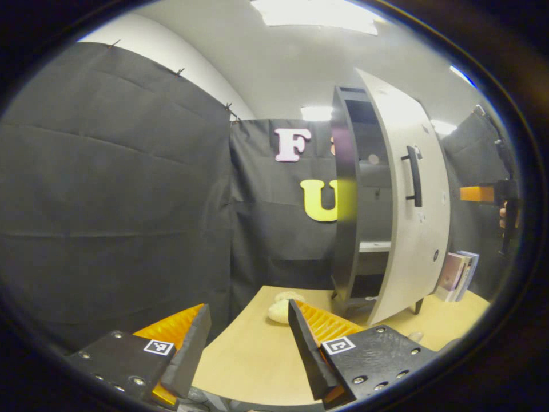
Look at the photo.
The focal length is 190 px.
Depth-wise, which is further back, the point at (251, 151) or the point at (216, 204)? point at (251, 151)
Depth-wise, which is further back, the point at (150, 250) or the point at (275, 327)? point at (150, 250)
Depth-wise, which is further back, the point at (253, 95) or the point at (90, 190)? point at (253, 95)
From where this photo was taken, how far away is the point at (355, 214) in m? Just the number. 0.518
